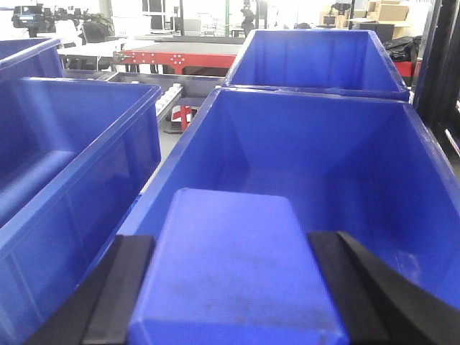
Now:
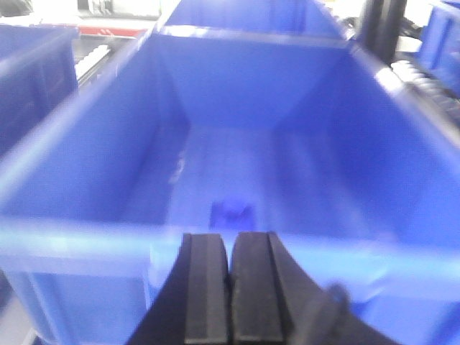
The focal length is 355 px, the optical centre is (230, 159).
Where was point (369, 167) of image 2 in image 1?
[412, 224]
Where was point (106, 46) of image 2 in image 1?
[179, 84]
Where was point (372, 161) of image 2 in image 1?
[415, 219]
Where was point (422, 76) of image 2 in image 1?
out of view
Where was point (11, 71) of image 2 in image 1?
[112, 133]
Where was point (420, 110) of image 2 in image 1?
[456, 183]
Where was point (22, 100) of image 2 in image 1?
[118, 153]
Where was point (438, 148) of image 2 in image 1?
out of view
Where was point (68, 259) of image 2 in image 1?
hidden
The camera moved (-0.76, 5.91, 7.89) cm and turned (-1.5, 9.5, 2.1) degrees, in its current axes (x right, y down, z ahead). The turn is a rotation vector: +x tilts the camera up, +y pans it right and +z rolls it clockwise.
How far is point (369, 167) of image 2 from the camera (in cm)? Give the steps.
Match in image 1: (412, 224)
Lens distortion: small
Without the rotation = (412, 224) rotated by (1.5, -9.5, -2.1) degrees = (344, 205)
Parallax in y = 205 − 167 = 38 px
Pixels from centre = 205 − 159 = 46 px
Depth = (focal length × move down − pixels from centre × move ahead) / parallax = (355 × 5.91 − 46 × 7.89) / 38 = (2098.05 − 362.94) / 38 = 1735.11 / 38 = 45.7 cm
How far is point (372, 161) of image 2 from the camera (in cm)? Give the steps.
Match in image 1: (415, 219)
Lens distortion: small
Without the rotation = (415, 219) rotated by (1.5, -9.5, -2.1) degrees = (347, 200)
Parallax in y = 200 − 161 = 39 px
Pixels from centre = 200 − 159 = 41 px
Depth = (focal length × move down − pixels from centre × move ahead) / parallax = (355 × 5.91 − 41 × 7.89) / 39 = (2098.05 − 323.49) / 39 = 1774.56 / 39 = 45.5 cm
